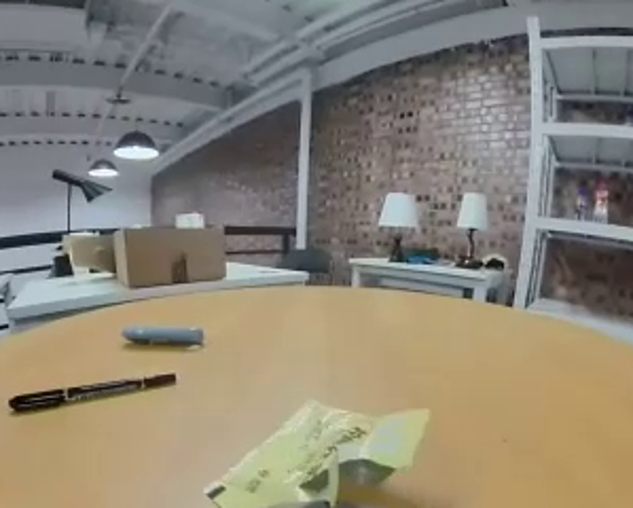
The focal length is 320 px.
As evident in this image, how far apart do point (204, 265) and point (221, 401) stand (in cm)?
58.6

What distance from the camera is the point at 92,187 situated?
136.6 centimetres

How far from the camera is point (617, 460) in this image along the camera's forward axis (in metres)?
0.136

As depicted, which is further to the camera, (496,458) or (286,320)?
(286,320)

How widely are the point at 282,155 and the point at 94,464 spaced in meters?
3.426

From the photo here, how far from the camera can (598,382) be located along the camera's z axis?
10.22 inches

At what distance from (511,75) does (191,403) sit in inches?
94.15

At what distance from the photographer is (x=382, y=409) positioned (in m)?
0.223

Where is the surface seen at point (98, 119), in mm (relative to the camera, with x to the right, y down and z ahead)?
(-3264, -2180, 4403)

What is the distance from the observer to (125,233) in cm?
64.3

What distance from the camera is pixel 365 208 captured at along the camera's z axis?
8.602 feet

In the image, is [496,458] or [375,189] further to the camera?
[375,189]

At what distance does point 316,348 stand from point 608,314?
5.861ft

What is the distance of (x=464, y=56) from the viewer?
198.3 cm

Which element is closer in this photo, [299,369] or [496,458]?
[496,458]

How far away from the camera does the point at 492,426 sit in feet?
0.641

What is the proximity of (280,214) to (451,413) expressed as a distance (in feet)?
10.731

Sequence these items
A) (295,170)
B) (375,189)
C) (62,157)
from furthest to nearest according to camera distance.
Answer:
1. (62,157)
2. (295,170)
3. (375,189)

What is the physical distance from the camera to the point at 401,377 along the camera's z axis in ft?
0.926

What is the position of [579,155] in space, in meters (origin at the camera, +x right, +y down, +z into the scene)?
(1.330, -0.586, 1.386)

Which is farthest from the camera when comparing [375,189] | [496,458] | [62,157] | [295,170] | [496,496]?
[62,157]

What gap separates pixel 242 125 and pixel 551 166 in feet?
10.988

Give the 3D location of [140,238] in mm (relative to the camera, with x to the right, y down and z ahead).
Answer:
(-380, -47, 663)
